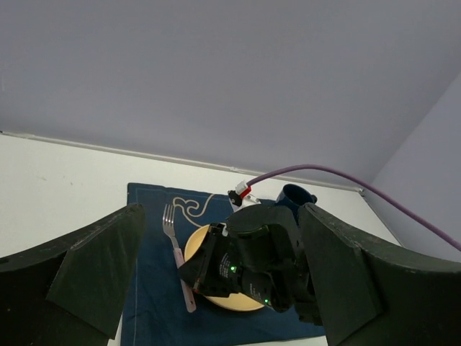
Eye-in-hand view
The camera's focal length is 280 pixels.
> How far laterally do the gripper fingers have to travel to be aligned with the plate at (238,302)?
16 millimeters to the right
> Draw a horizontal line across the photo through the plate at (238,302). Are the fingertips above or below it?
above
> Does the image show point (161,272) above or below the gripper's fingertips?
below
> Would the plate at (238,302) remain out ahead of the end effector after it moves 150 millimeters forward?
no
